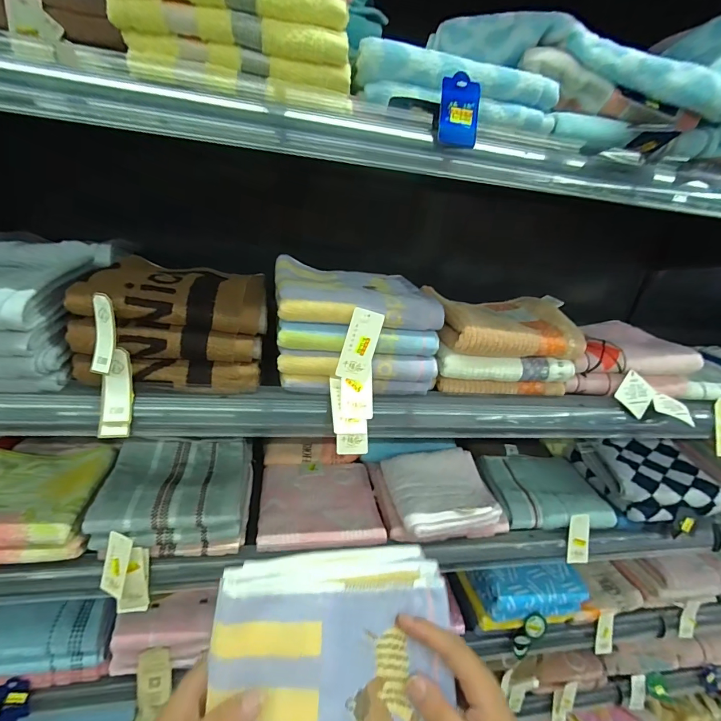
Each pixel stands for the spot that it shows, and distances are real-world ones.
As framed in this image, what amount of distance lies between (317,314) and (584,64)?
0.357 meters

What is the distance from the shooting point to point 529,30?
1.223ft

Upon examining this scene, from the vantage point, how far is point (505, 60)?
38.9 centimetres

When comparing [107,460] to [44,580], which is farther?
[107,460]

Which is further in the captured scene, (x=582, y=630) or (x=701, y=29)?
(x=582, y=630)

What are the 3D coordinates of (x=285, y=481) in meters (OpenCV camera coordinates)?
(-0.127, 0.206, 0.648)

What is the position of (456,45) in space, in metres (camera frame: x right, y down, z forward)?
(0.100, -0.328, 0.398)

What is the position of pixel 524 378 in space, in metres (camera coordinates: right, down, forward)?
(0.216, 0.024, 0.504)

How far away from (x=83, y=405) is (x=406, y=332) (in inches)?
14.57

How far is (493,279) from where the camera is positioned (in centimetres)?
100.4

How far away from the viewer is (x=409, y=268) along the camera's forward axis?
3.411 feet

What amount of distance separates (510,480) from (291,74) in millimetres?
674

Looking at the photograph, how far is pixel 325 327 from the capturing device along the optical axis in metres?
0.430

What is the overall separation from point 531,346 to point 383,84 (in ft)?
1.077

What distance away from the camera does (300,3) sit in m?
0.292

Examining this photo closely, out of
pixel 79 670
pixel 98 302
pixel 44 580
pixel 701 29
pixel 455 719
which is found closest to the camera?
pixel 455 719

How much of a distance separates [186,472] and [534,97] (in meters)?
0.623

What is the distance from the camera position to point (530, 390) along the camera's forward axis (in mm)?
523

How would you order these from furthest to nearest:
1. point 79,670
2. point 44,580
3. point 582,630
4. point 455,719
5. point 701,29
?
point 582,630 > point 79,670 > point 44,580 > point 701,29 > point 455,719

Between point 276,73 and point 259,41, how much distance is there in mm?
23

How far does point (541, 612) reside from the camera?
692 mm

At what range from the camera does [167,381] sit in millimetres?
415

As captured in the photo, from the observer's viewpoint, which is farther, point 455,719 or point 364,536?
point 364,536
